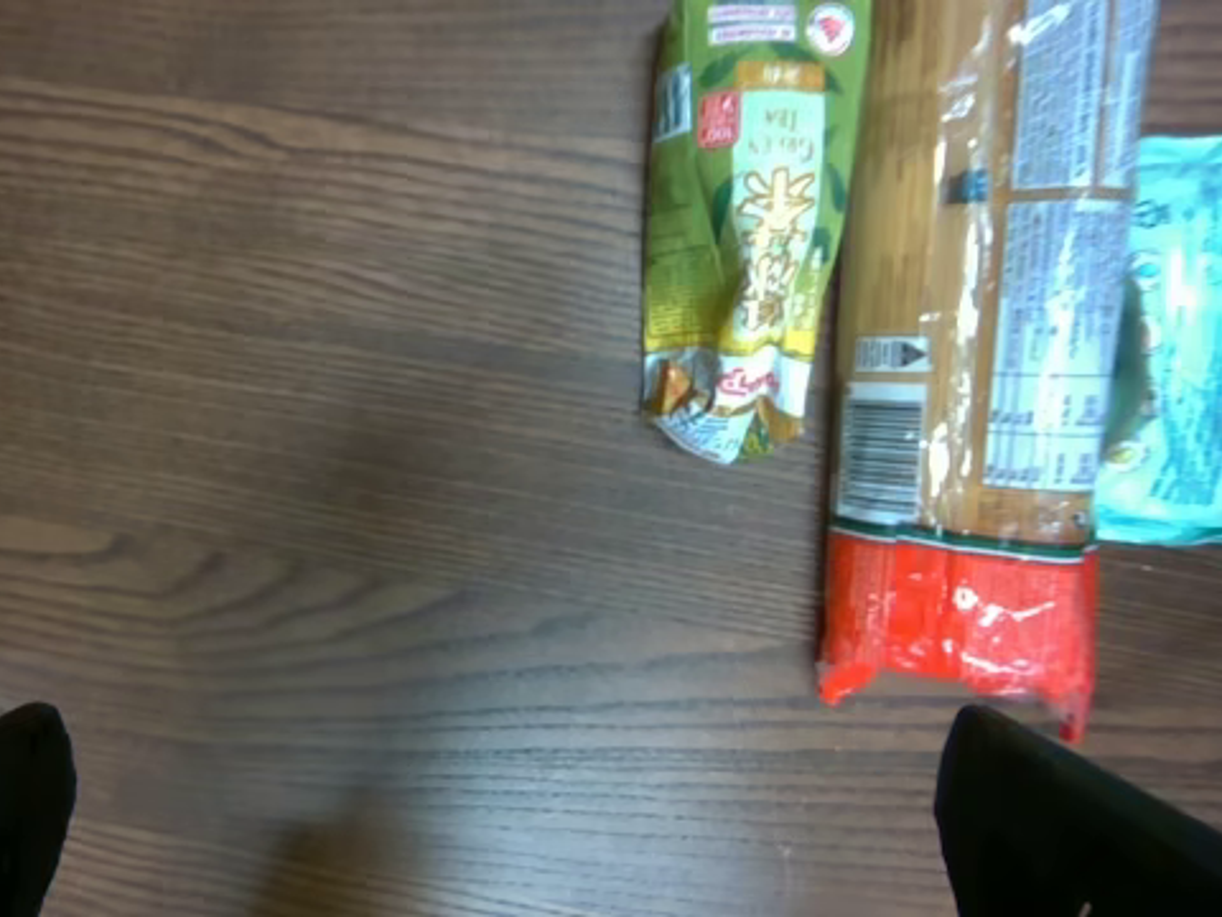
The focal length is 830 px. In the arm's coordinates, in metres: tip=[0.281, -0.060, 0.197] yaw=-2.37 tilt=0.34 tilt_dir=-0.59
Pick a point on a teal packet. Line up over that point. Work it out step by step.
Teal packet: pixel (1205, 457)
Spot straight below the gripper: (531, 487)
Gap right in the image: about 0.206 m
Gap up in the image: about 0.018 m
Image right, in the arm's axes = (cos(yaw), sin(yaw)) = (cos(-2.37), sin(-2.37)) = (-0.717, -0.697)
Image up, in the arm's axes = (-sin(yaw), cos(yaw)) = (0.697, -0.717)
Move = gap right * image right + gap up * image up = 0.206 * (-0.717, -0.697) + 0.018 * (0.697, -0.717) = (-0.135, -0.156) m
Target = tip + move = (0.281, -0.060) + (-0.135, -0.156) = (0.146, -0.216) m
Distance to move = sqrt((-0.135)^2 + (-0.156)^2) = 0.206 m
Lined up already (within 0.02 m)? 0.206 >= 0.02, so no
